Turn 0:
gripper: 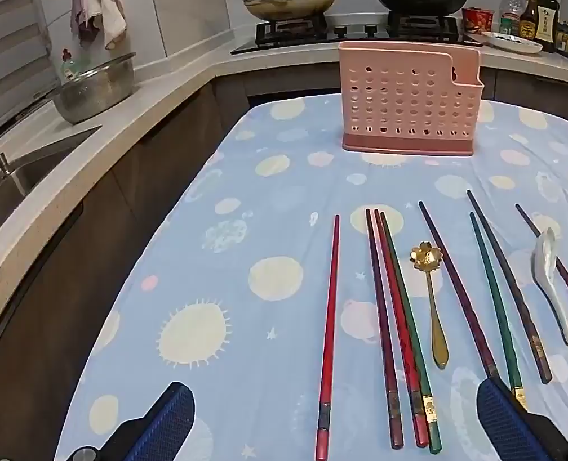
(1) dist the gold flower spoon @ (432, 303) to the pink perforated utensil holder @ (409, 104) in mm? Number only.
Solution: 268
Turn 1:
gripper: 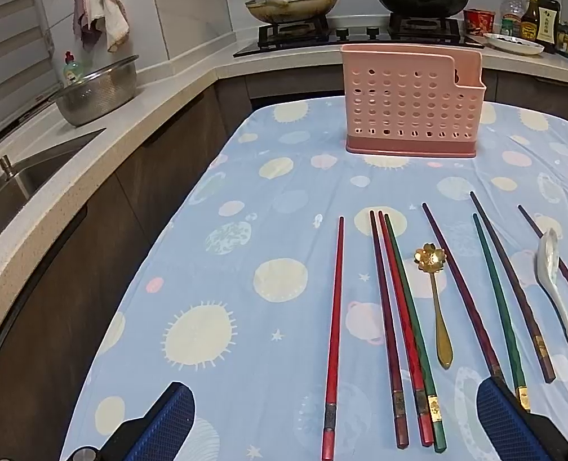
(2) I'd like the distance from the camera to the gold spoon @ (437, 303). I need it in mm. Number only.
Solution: 256
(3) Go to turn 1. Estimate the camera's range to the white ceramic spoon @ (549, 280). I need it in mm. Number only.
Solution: 238
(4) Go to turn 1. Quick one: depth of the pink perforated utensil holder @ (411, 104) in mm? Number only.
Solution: 400
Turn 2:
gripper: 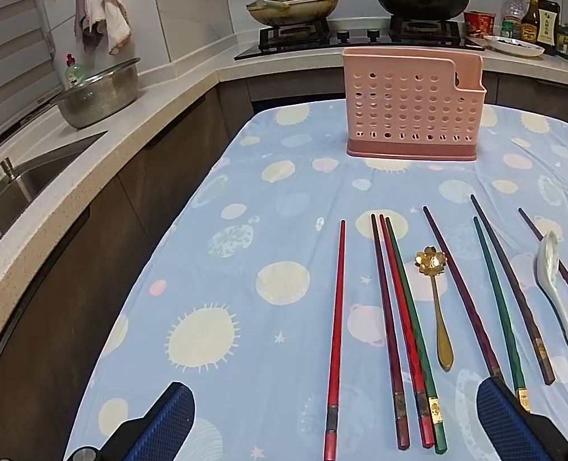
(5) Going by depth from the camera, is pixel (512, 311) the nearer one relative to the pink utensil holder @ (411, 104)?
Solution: Yes
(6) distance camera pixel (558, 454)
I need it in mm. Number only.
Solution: 48
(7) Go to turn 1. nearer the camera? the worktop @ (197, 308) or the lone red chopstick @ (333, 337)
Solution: lone red chopstick
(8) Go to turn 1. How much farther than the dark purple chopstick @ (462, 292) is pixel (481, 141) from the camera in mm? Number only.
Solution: 205
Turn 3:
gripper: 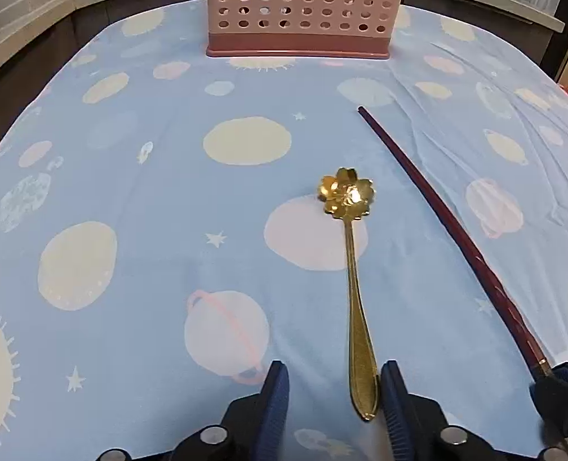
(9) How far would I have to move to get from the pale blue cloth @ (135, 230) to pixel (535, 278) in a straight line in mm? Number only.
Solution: 210
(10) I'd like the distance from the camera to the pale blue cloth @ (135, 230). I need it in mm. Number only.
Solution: 165
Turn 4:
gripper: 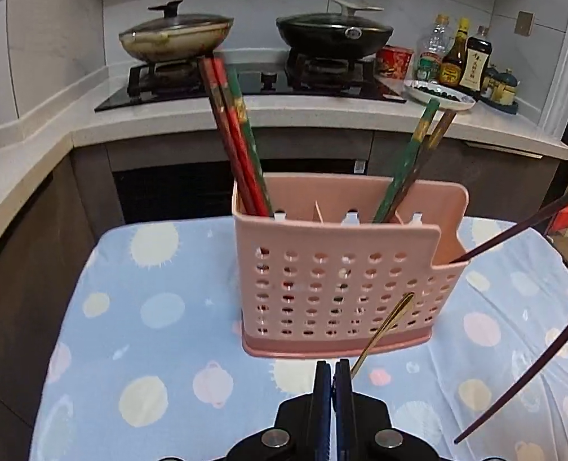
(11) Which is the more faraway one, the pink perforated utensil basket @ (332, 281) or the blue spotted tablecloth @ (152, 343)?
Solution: blue spotted tablecloth
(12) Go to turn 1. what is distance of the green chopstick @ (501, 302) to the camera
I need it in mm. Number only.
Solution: 240
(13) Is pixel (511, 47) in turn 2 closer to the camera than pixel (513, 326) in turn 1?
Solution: No
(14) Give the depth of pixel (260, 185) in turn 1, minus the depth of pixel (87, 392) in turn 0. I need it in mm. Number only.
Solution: 196
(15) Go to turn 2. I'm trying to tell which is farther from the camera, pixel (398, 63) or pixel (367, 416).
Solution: pixel (398, 63)
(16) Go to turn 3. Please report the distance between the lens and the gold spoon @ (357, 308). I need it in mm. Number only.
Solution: 138
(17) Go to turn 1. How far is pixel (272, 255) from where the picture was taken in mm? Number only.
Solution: 333
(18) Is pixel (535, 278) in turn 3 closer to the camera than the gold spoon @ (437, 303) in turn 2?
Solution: Yes
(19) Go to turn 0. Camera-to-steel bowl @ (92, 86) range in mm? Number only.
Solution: 726
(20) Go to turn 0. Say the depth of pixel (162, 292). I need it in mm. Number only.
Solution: 317
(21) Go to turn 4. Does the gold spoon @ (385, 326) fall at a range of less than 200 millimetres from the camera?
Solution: No
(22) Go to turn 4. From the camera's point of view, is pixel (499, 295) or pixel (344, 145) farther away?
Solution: pixel (344, 145)
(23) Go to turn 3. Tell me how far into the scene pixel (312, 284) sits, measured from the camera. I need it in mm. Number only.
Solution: 146
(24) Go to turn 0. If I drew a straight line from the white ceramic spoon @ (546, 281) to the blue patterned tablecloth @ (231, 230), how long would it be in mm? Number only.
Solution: 316
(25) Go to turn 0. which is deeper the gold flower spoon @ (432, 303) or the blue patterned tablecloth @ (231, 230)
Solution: blue patterned tablecloth
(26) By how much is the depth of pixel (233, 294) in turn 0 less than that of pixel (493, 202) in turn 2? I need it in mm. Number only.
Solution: 51
